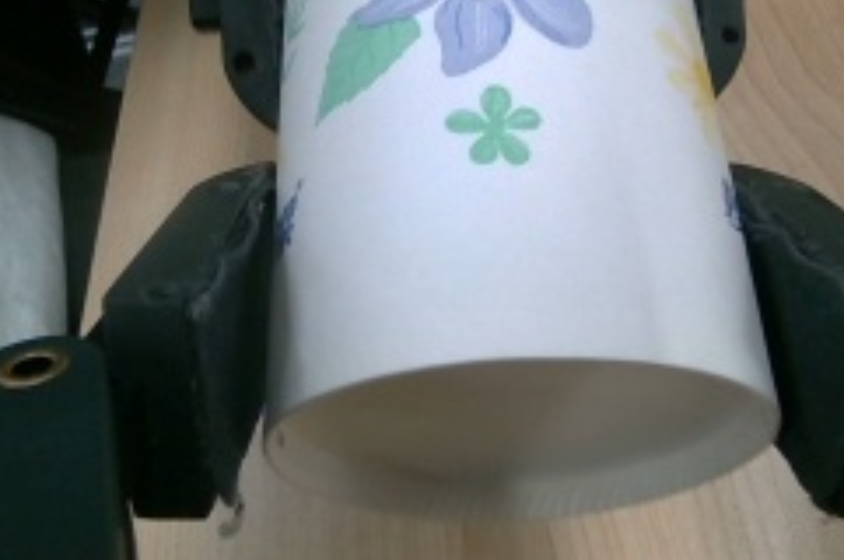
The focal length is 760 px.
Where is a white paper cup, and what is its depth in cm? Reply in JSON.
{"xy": [520, 365], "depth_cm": 5.9}
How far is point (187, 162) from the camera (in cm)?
28.2
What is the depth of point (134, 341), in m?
0.062
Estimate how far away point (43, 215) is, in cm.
29.9
